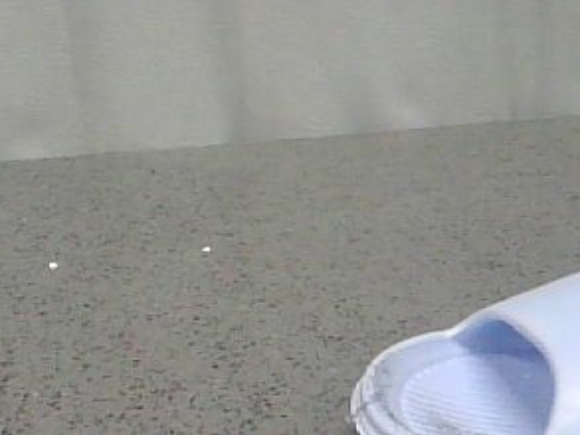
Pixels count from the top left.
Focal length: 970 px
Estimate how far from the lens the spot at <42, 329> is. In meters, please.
Estimated at 0.387 m.
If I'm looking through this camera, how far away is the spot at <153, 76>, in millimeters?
The spot at <153, 76> sits about 614 mm away.
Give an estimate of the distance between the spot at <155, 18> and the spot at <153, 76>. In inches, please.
About 1.4 in.
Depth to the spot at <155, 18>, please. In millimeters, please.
Depth: 602 mm.
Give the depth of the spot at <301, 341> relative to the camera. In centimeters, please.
It's about 36.8 cm away.
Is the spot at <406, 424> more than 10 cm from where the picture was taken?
yep
